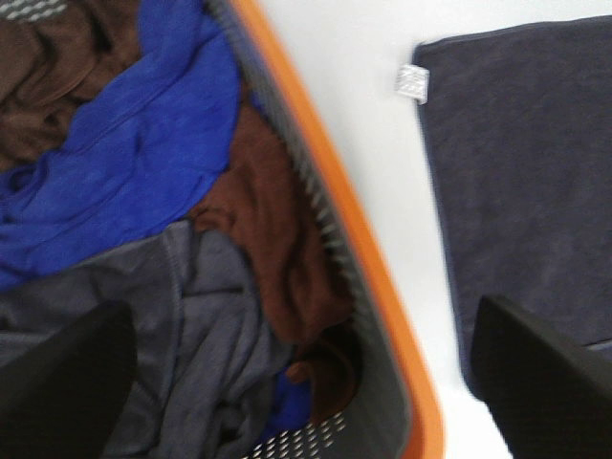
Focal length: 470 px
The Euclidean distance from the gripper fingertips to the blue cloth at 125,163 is 28.3 centimetres.
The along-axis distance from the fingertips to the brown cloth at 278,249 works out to 18.9 centimetres.
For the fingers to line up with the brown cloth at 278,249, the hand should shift 1.5 centimetres to the left.
